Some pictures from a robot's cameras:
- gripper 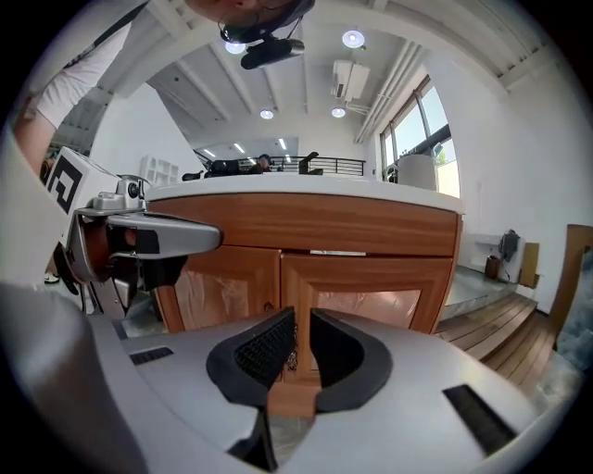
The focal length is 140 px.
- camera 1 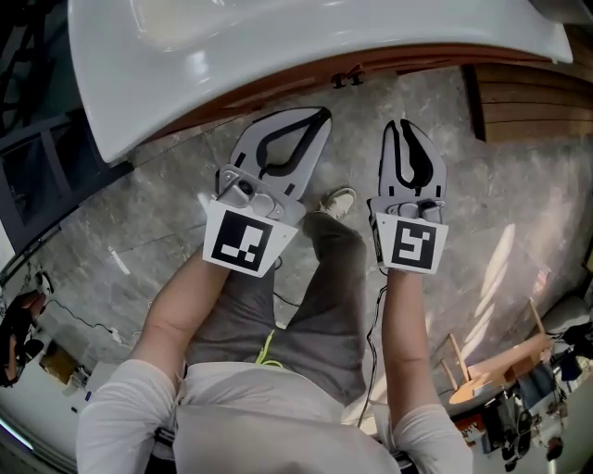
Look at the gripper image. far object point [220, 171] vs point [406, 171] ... point [220, 171]
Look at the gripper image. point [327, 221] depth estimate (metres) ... 0.20
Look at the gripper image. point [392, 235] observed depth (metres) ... 0.19
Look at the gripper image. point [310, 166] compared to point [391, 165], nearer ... point [391, 165]
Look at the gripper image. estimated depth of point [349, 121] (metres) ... 5.89
